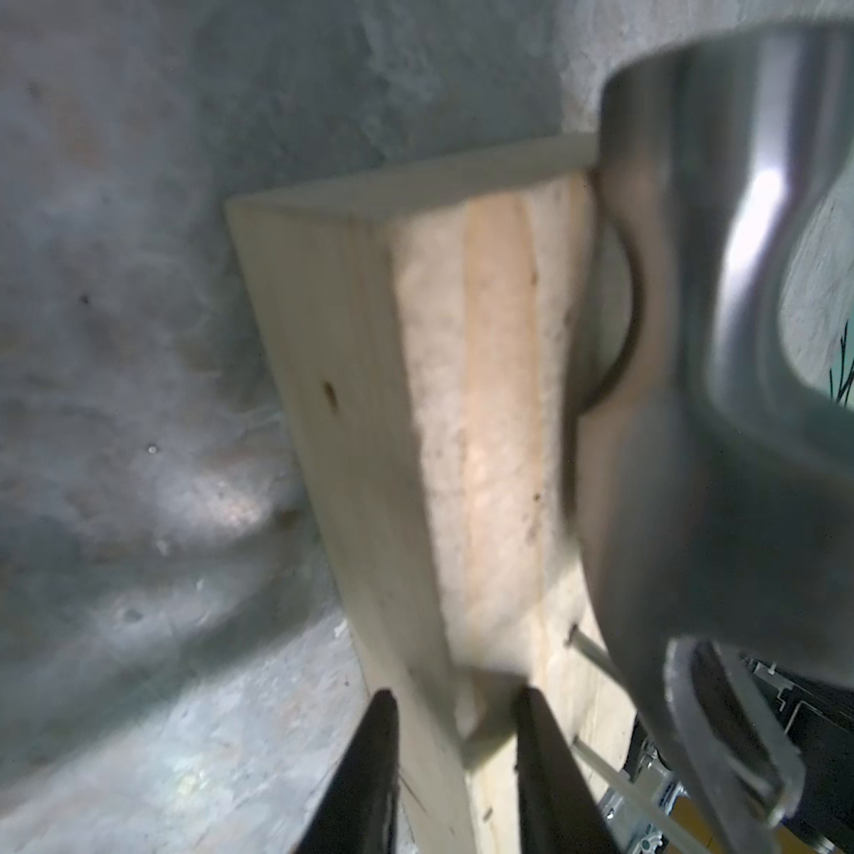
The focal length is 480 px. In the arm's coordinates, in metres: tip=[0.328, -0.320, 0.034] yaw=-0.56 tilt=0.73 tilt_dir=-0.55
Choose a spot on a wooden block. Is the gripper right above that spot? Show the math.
Wooden block: at (416, 274)
Going straight down, the gripper lands at: (453, 707)
Offset right in the picture ≈ -0.012 m
Offset up in the picture ≈ 0.080 m
Picture right, in the arm's axes = (cos(yaw), sin(yaw)) = (cos(-0.56), sin(-0.56)) = (0.847, -0.531)
Picture up, in the arm's axes = (-sin(yaw), cos(yaw)) = (0.531, 0.847)
Move = offset right · picture right + offset up · picture up = -0.012 · (0.847, -0.531) + 0.080 · (0.531, 0.847) = (0.032, 0.074) m
New position = tip + move = (0.328, -0.320) + (0.032, 0.074) = (0.360, -0.246) m
Length of the move = √(0.032² + 0.074²) = 0.081 m
Lined up (within 0.02 m)? 0.081 ≥ 0.02, so no
